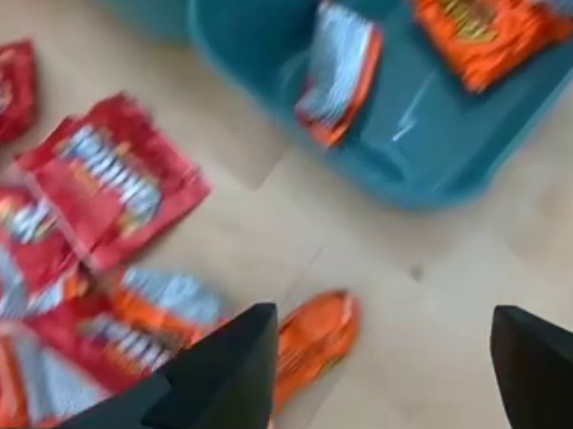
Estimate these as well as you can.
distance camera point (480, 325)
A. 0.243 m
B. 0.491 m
A
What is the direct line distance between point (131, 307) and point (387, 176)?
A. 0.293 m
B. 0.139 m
B
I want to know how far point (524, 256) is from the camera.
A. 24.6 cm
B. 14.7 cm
A
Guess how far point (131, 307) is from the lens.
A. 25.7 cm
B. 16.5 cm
A
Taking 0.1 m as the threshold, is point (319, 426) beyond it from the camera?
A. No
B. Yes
B
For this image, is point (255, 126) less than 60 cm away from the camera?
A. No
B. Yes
B
